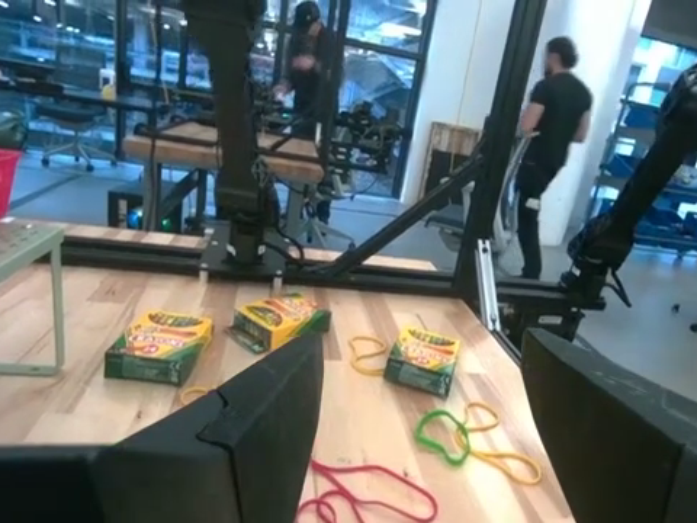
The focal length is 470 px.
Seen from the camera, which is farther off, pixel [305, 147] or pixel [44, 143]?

Pixel [44, 143]

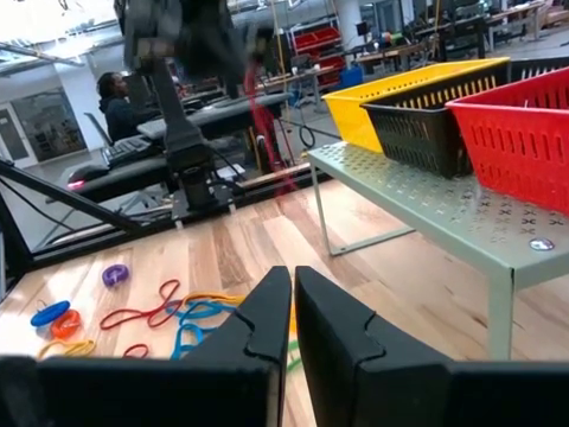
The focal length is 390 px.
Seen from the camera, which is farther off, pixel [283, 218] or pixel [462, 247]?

Pixel [283, 218]

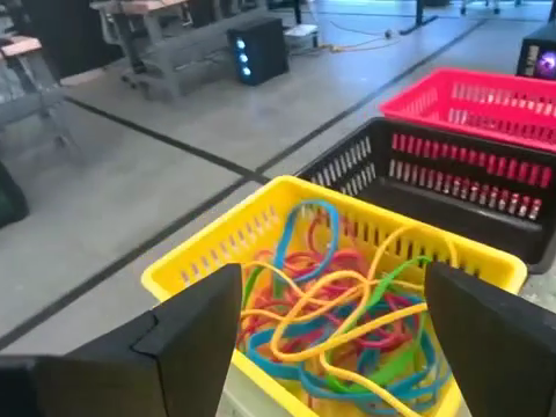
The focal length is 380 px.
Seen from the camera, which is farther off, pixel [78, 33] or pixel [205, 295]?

Pixel [78, 33]

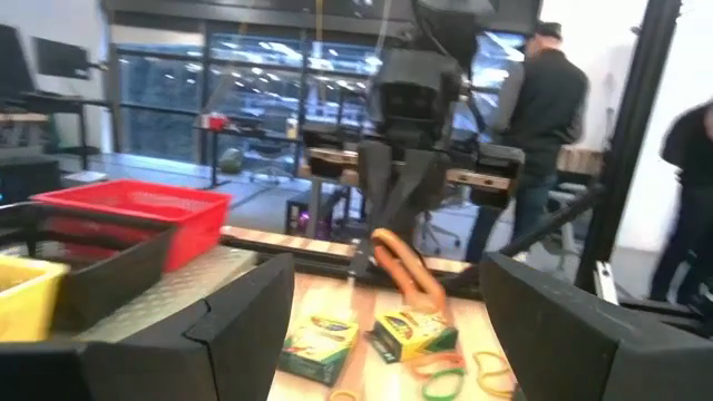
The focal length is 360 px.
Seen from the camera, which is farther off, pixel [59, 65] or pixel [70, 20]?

Pixel [70, 20]

